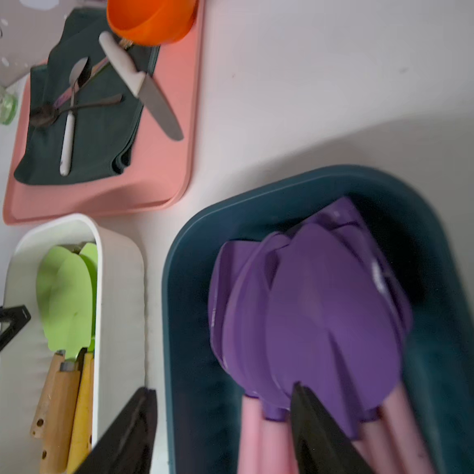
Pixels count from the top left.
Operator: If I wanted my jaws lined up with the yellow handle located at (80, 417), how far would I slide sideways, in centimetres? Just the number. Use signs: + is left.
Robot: +13.7
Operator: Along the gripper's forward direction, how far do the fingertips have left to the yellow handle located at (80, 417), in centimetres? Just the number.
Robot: 10.7
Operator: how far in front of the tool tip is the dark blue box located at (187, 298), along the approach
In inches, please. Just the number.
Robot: 4.4
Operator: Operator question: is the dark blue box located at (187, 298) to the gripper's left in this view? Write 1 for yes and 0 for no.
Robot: 1
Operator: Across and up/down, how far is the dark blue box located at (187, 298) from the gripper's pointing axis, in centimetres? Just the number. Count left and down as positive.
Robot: +2.6, +4.4
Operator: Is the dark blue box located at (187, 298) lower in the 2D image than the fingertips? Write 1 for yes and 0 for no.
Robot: 0
